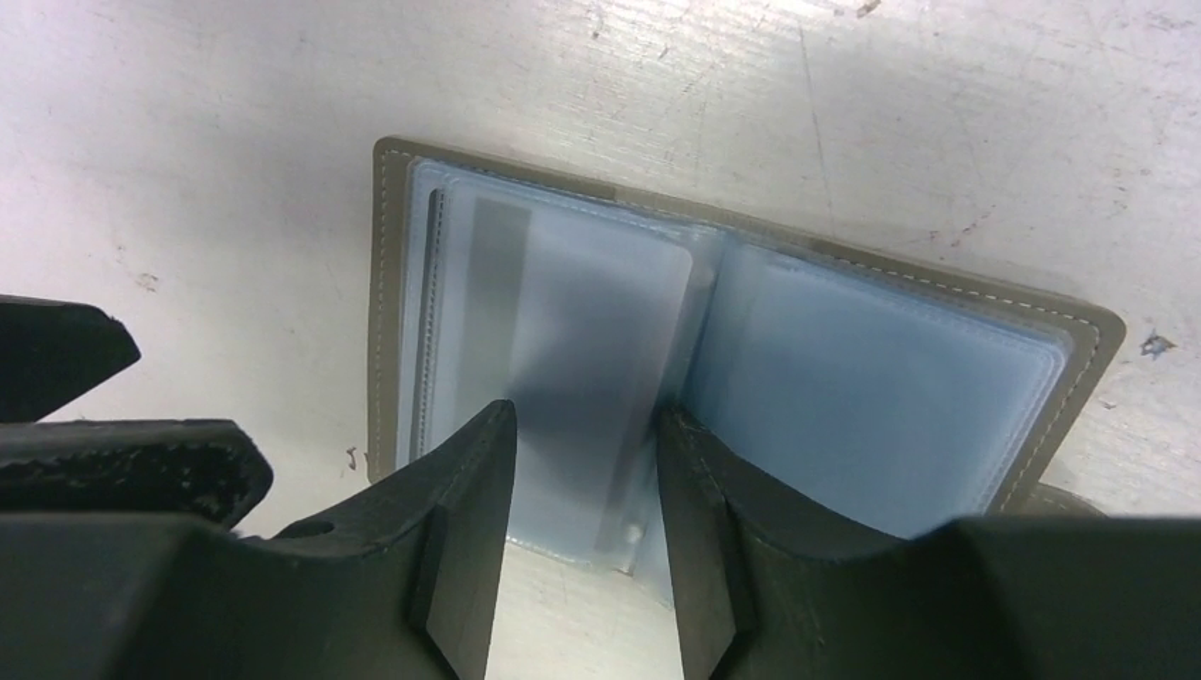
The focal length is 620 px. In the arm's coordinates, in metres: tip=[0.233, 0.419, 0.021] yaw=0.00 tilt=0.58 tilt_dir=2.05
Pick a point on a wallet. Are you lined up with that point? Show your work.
Wallet: pixel (585, 298)
Going straight down, the gripper lands at: (583, 414)
Gap right in the picture ≈ 0.002 m
Gap up in the picture ≈ 0.030 m
Picture right, in the arm's axes = (cos(yaw), sin(yaw)) = (cos(0.00), sin(0.00)) = (1.000, 0.000)
Picture up, in the arm's axes = (-sin(yaw), cos(yaw)) = (0.000, 1.000)
Move = gap right × picture right + gap up × picture up = 0.002 × (1.000, 0.000) + 0.030 × (0.000, 1.000) = (0.002, 0.030) m
Target = tip + move = (0.233, 0.419) + (0.002, 0.030) = (0.235, 0.449) m
Distance to move = √(0.002² + 0.030²) = 0.030 m
Lined up (within 0.02 m)? 0.030 ≥ 0.02, so no
